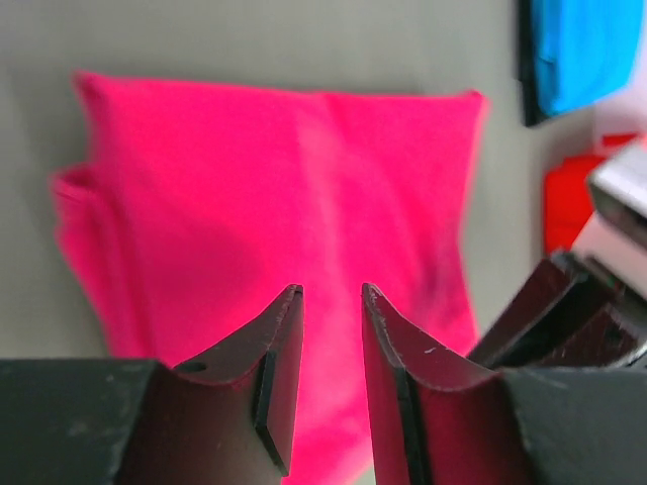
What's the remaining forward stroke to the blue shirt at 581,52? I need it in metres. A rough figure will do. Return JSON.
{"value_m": 0.31}
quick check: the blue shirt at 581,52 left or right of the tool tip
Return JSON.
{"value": "right"}
